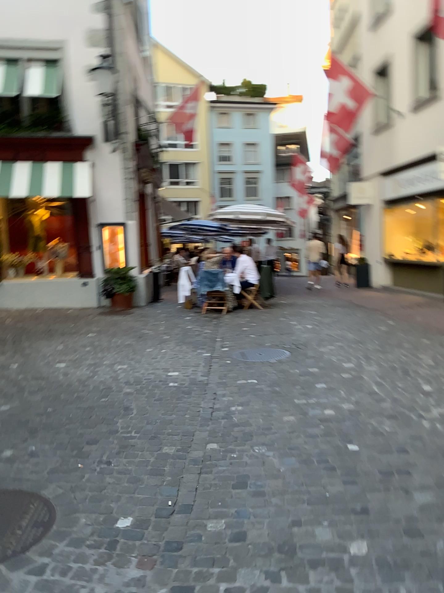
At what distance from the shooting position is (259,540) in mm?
2236

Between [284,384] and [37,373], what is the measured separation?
250 cm

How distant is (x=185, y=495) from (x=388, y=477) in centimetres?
114

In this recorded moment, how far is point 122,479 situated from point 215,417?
3.80 feet

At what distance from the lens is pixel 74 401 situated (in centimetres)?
421

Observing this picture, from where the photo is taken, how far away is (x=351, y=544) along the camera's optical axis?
217 cm

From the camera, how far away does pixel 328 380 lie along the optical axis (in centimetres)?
466

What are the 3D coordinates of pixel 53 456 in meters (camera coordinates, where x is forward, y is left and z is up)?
(3.12, 1.07, -1.06)

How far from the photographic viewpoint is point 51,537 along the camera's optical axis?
2.26 m

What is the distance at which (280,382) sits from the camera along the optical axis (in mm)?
4691

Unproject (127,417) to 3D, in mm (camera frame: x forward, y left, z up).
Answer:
(3857, 739, -998)

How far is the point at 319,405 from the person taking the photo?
157 inches

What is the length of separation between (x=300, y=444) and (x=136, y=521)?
49.5 inches

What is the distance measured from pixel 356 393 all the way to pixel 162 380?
186 cm

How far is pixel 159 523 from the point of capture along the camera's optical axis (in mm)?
2389

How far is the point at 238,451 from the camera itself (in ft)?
10.5

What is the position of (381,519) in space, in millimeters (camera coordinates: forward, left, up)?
(2354, -772, -1098)
